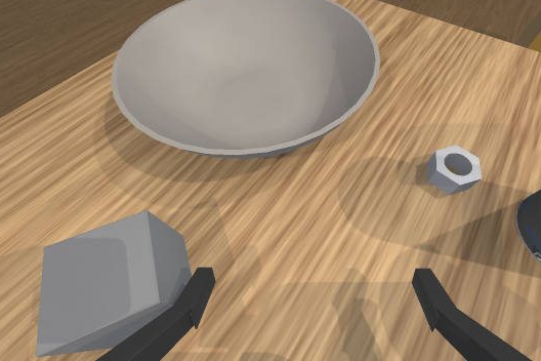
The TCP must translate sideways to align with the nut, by 9.3 cm right.
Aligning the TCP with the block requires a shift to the left.
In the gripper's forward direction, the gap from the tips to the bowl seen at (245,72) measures 15.0 cm.
